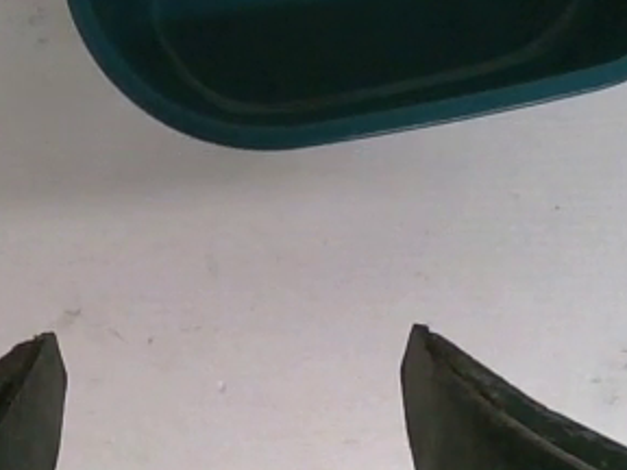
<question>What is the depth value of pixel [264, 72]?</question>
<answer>Maybe 26.3 centimetres.</answer>
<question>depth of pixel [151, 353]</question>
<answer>Depth: 26.6 centimetres.</answer>
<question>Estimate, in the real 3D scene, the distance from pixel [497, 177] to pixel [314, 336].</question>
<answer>About 7.4 centimetres.</answer>
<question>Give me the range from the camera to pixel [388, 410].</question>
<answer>Maybe 27.1 centimetres.</answer>
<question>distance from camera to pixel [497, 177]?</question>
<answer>Close to 27.2 centimetres.</answer>
